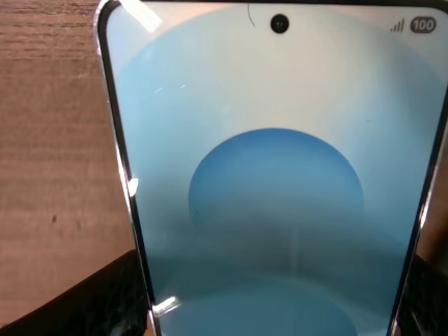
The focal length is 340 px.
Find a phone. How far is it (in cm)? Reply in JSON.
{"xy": [282, 88], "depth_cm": 6.9}
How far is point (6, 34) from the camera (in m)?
0.090
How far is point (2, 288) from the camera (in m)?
0.128
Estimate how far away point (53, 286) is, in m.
0.128
